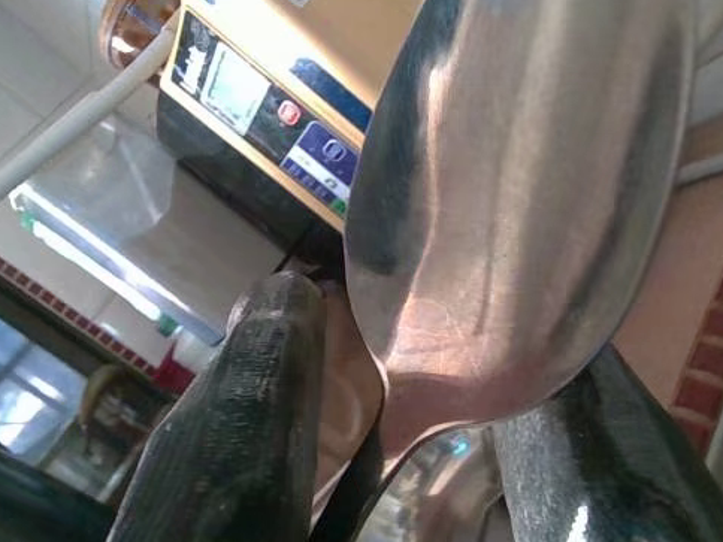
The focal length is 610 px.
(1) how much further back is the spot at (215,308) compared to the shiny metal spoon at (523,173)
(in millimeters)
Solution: About 432 mm.
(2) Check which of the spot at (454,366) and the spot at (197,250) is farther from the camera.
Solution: The spot at (197,250).
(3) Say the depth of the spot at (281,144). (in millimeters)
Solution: About 381 mm.
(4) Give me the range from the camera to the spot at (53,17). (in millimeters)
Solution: About 894 mm.
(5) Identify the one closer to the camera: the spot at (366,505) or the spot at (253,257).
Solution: The spot at (366,505).
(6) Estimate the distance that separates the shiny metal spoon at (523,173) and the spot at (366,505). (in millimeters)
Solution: About 47 mm.
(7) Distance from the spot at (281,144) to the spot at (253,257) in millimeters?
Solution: About 165 mm.
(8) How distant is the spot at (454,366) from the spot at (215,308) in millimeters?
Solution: About 453 mm.
